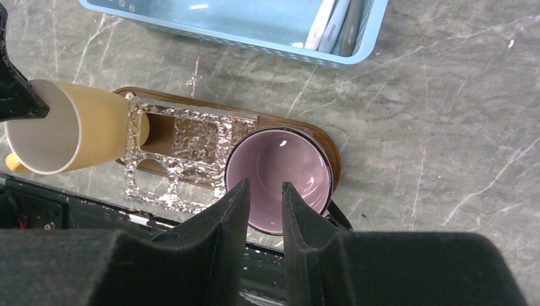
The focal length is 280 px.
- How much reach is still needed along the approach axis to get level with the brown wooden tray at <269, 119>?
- roughly 14.2 cm
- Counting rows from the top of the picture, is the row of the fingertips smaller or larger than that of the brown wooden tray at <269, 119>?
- larger
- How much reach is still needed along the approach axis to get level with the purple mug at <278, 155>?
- roughly 10.8 cm
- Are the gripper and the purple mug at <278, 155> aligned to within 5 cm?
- no
